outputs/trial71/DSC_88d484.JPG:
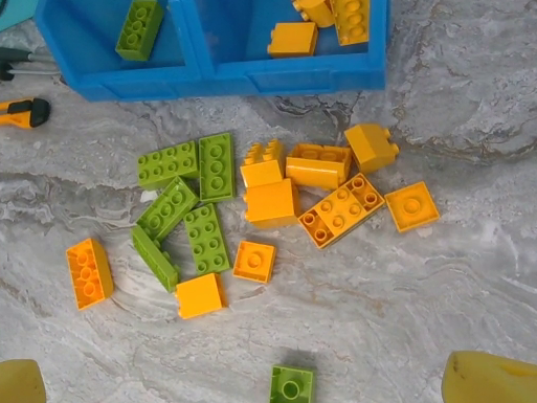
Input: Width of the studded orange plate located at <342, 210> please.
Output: About 35 mm.
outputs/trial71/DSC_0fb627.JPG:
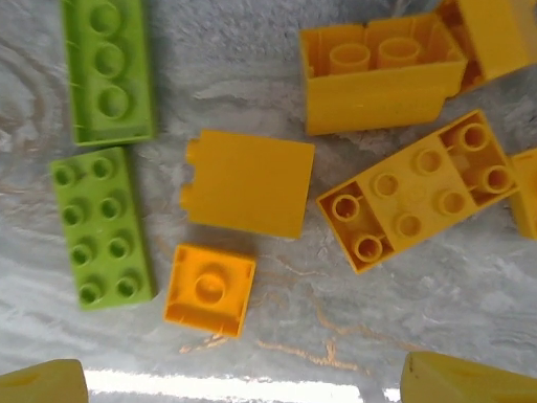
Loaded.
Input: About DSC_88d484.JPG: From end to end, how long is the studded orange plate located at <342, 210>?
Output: Maybe 63 mm.
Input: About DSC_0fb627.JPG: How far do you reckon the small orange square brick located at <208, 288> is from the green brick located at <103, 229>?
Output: Just about 49 mm.
